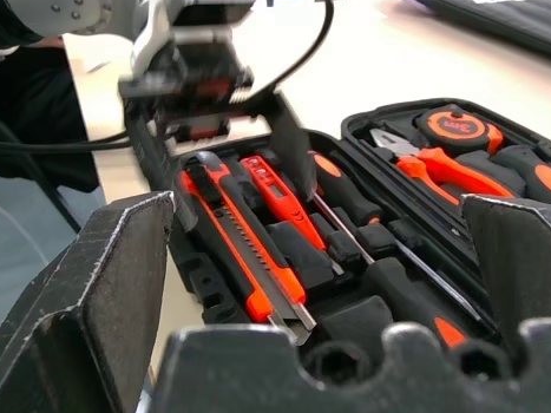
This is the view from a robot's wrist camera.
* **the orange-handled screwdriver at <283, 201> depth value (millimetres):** 288
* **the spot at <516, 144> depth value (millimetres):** 355
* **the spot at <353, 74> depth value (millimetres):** 517
